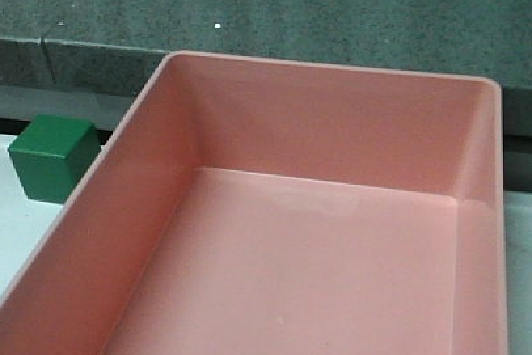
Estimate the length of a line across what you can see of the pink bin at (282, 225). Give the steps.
Real span ~ 24.0 cm
Opposite edges: (10, 286), (505, 310)
Span in pixels = sqrt((505 - 10)**2 + (310 - 286)**2) = 496 px
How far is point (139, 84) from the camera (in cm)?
51.7
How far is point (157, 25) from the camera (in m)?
0.523
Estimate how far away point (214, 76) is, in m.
0.481
